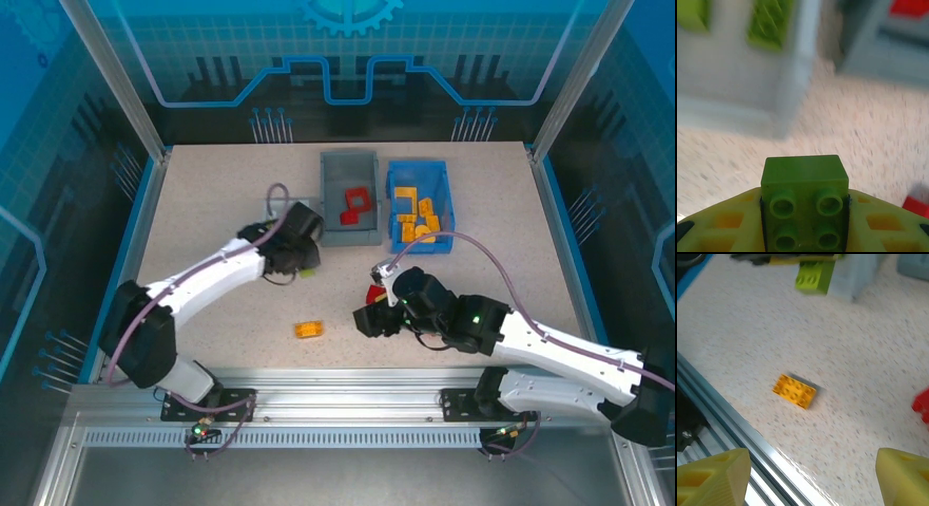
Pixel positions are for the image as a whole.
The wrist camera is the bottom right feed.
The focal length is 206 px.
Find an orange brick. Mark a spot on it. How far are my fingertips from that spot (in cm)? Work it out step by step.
Where the fingertips would meet: at (812, 458), depth ≈ 9.3 cm
Orange brick: at (794, 390), depth ≈ 29.1 cm
Forward = object depth − fingertip depth = 29.1 − 9.3 = 19.8 cm
Right of the fingertips ≈ -2.3 cm
Down from the fingertips ≈ -2.2 cm
Distance = √(forward² + right² + down²) = √(19.8² + (-2.3)² + (-2.2)²) = 20.1 cm
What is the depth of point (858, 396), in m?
0.28
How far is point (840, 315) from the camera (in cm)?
32.7
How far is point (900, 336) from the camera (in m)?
0.28
